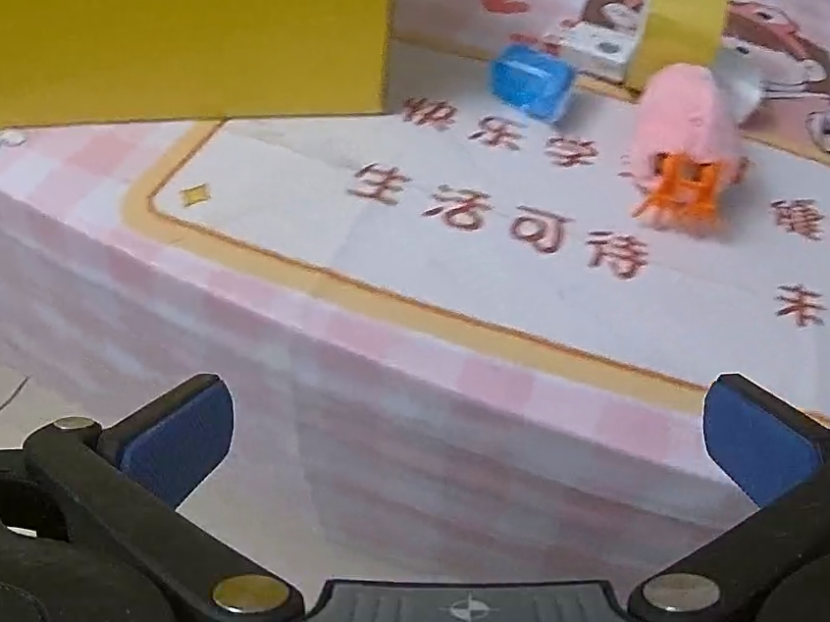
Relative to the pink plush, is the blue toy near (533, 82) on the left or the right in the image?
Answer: left
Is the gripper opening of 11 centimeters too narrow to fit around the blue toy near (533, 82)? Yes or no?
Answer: no
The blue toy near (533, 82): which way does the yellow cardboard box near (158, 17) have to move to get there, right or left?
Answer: right
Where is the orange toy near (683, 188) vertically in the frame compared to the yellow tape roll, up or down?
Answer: down
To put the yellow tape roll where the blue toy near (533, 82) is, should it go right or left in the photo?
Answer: left
